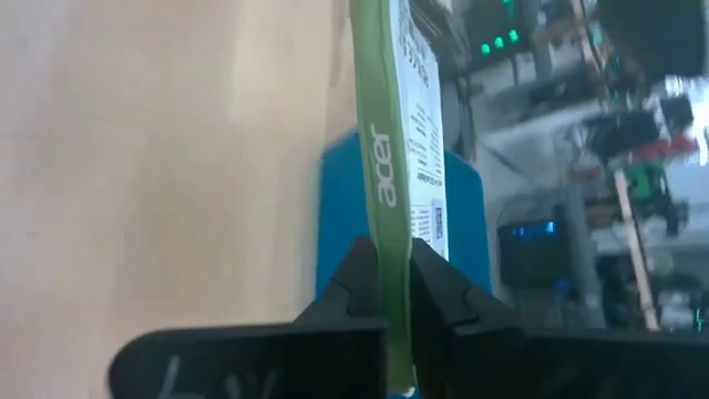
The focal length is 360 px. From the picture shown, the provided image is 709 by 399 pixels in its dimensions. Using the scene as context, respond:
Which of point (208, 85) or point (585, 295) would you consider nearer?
point (208, 85)

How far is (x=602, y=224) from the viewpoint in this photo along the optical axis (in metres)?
2.80

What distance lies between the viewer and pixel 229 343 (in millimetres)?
35

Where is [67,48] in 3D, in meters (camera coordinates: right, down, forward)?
(-0.150, -0.078, 0.186)

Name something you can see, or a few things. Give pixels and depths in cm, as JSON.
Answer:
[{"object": "white printed box", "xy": [390, 166], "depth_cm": 9.3}]

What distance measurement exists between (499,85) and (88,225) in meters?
3.60

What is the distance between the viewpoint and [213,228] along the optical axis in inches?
8.95

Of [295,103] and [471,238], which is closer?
[295,103]

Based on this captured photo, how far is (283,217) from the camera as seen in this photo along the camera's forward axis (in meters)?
0.27

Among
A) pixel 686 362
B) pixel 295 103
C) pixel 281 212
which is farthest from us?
pixel 295 103

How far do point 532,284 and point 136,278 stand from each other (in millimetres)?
3096

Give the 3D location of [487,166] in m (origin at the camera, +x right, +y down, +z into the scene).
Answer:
(1.211, -0.282, 3.244)

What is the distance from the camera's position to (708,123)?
2.51 m

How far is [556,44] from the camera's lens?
3048mm

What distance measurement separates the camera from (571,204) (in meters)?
2.92

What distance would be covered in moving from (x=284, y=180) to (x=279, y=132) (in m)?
0.04

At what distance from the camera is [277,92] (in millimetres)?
289

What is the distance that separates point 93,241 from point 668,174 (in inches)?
137.12
